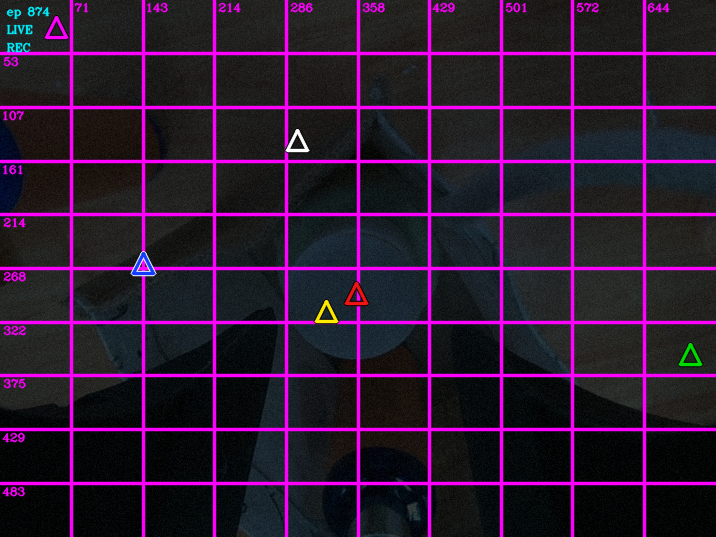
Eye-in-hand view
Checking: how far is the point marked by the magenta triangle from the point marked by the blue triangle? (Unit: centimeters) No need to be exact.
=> 20cm or so.
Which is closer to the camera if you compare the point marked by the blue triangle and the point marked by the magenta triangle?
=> The nearer one is the point marked by the blue triangle.
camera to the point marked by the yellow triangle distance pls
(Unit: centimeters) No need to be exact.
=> 15cm.
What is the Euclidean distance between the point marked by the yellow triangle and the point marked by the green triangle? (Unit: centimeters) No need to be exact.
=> Looks like 32cm.
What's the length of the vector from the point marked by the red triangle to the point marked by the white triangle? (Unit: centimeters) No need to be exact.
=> Looks like 17cm.
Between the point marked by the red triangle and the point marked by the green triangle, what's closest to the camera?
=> Closer: the point marked by the red triangle
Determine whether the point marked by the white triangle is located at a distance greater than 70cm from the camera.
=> no
